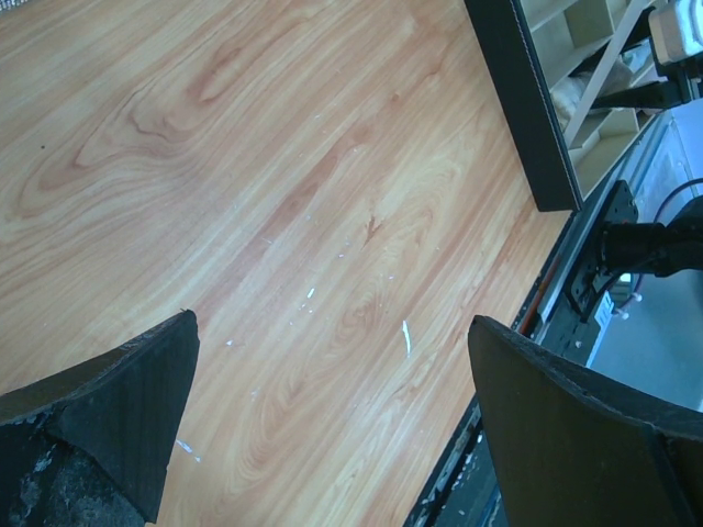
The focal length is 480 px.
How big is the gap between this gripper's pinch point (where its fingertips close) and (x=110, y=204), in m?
0.180

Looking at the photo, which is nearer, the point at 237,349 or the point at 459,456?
the point at 237,349

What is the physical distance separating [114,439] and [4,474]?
0.105 ft

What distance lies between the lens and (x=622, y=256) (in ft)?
1.894

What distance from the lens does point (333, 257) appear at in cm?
35.8

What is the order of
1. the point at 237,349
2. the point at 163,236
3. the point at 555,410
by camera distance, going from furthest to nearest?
the point at 237,349 > the point at 163,236 > the point at 555,410

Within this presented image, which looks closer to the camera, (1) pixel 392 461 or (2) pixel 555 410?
(2) pixel 555 410

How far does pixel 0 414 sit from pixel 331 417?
0.307 metres

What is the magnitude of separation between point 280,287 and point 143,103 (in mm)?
144

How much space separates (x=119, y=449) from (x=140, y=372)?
0.017 metres

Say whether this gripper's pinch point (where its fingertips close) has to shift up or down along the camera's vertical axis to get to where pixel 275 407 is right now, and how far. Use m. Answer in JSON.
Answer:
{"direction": "down", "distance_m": 0.082}

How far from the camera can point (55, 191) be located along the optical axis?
246mm

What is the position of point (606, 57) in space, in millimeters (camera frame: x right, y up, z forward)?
(236, 191, 446)

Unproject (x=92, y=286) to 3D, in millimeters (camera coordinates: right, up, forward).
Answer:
(-143, -12, 257)

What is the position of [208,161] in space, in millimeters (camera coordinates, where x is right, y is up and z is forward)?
(-91, 64, 297)

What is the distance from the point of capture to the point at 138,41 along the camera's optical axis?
0.270 meters

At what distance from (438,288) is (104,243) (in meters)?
0.278

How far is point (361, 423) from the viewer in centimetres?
37.8

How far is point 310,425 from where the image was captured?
13.71 inches

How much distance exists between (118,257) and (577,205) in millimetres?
432

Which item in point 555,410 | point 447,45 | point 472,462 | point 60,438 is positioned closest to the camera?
point 60,438

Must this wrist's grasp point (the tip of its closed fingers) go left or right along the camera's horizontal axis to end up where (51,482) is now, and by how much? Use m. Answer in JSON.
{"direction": "left", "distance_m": 0.040}

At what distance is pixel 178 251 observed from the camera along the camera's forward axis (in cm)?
28.7

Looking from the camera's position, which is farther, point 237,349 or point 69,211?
point 237,349

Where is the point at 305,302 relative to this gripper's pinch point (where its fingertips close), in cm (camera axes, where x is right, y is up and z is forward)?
(-2.7, -0.9, 19.5)

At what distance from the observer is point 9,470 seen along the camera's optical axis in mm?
61

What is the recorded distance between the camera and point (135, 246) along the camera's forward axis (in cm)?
27.1
